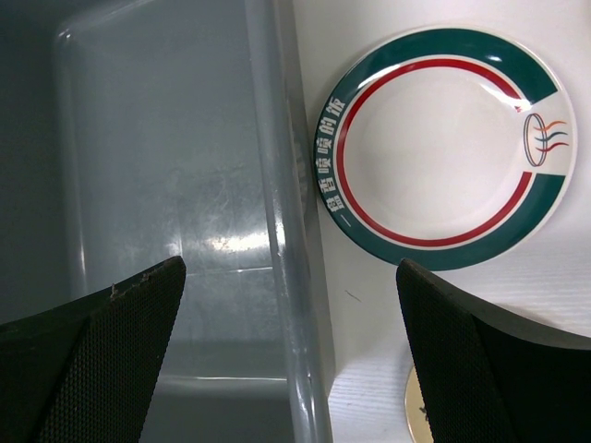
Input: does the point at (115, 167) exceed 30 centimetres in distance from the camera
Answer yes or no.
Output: Yes.
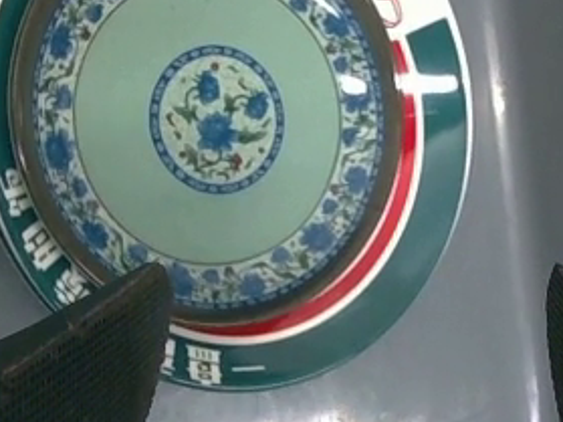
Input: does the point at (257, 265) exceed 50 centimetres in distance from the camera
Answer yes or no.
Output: No.
